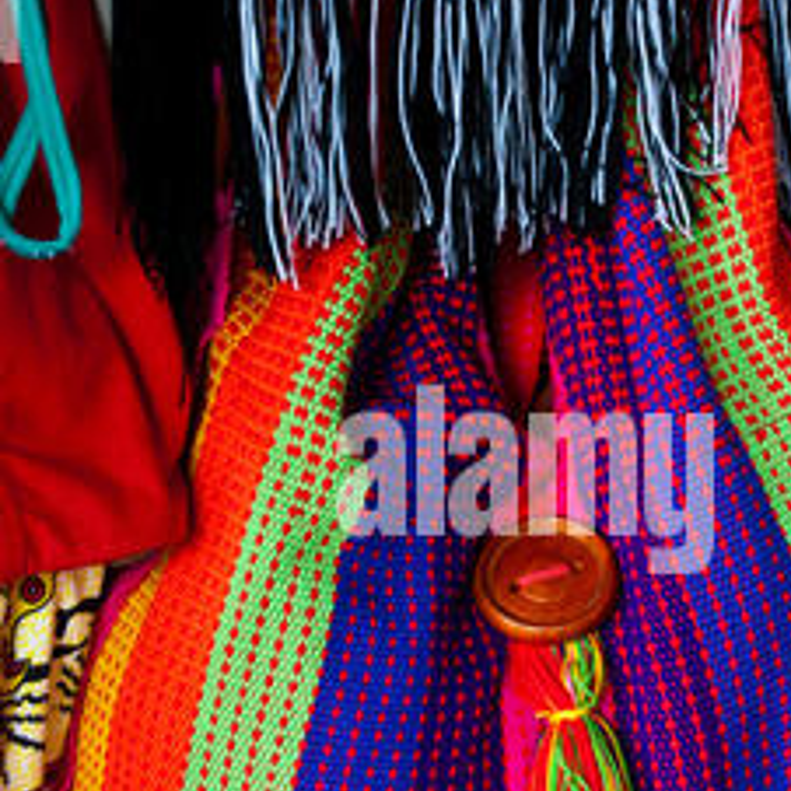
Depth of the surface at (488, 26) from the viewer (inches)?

23.0 in

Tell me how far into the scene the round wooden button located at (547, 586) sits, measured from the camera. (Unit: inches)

25.4 in

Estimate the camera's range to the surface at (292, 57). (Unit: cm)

58.4 cm

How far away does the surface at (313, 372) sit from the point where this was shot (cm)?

62.4 cm

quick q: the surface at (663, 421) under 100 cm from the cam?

Yes

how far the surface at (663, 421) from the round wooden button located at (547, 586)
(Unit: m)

0.062 m

